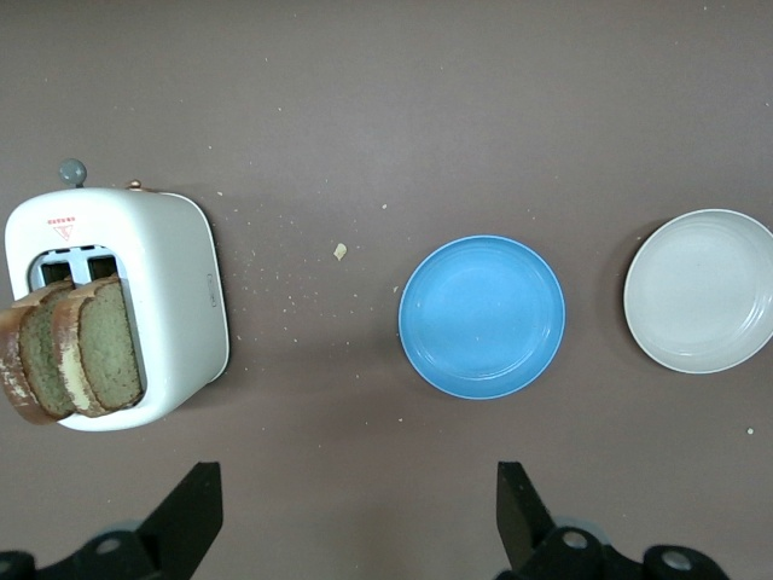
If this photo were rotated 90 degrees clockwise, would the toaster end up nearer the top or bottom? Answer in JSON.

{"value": "top"}

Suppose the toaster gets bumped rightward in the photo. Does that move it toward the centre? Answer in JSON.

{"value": "yes"}

